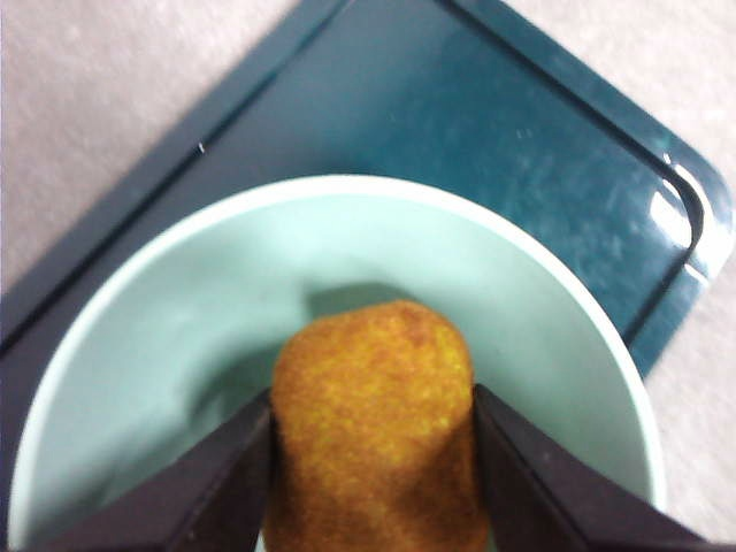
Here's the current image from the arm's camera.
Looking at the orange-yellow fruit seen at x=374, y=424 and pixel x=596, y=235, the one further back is pixel x=596, y=235.
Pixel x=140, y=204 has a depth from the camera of 16.1 cm.
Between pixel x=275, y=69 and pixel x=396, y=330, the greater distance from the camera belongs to pixel x=275, y=69.
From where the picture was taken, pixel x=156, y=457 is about 12.7 cm away.
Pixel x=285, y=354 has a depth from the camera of 11.1 cm.
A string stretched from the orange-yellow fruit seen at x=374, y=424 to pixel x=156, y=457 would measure 6.2 cm.
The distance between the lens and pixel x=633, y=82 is 18.9 cm.
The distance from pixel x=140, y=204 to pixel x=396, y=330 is 9.8 cm.
